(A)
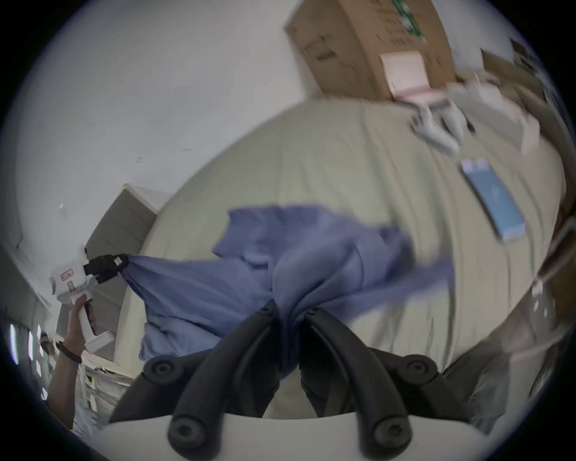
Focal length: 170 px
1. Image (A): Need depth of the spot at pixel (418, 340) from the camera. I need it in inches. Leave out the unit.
4.2
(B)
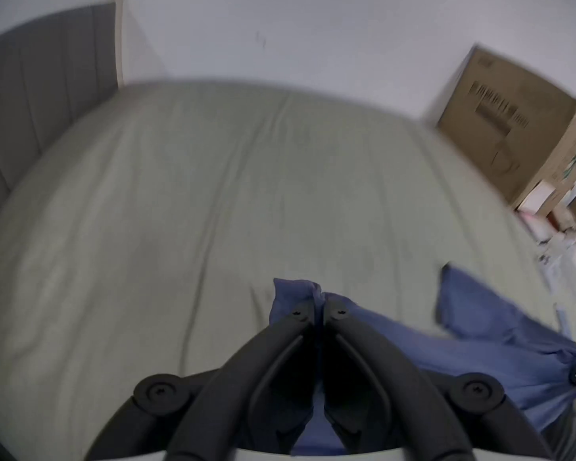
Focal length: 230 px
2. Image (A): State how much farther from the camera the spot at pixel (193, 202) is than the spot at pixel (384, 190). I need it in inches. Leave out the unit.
15.8
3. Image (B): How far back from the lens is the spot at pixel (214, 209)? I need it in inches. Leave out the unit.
12.5
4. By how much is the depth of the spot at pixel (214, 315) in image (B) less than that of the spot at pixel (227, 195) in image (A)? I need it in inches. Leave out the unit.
9.3
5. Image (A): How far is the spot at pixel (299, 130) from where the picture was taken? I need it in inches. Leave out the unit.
20.0
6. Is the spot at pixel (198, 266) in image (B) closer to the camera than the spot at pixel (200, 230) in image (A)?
Yes
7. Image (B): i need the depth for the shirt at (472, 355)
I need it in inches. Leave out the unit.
8.4
